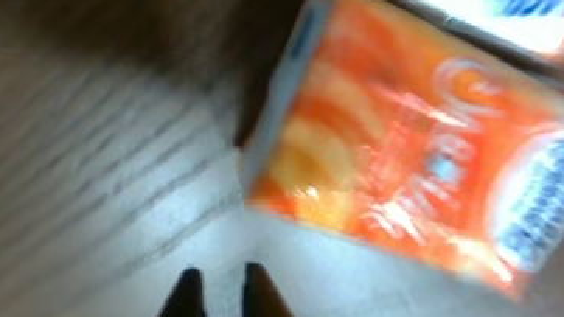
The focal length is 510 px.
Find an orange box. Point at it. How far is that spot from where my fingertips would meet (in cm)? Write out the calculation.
Where the fingertips would meet: pixel (213, 310), depth ≈ 9.5 cm
Orange box: pixel (424, 153), depth ≈ 11.1 cm
Ahead = object depth − fingertip depth = 11.1 − 9.5 = 1.6 cm
Right of the fingertips ≈ 4.7 cm
Down from the fingertips ≈ -2.9 cm
Straight-line distance = √(ahead² + right² + down²) = √(1.6² + 4.7² + (-2.9)²) = 5.7 cm
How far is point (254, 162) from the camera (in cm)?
12.6
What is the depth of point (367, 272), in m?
0.153
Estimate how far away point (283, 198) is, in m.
0.116
